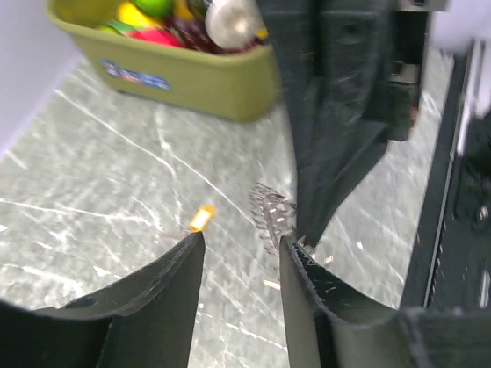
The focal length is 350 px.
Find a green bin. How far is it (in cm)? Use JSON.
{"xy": [234, 87], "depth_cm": 50.6}
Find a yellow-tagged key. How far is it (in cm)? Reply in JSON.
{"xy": [204, 216], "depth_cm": 53.9}
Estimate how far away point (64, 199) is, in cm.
56.7
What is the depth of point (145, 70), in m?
0.54
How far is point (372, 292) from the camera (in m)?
0.48
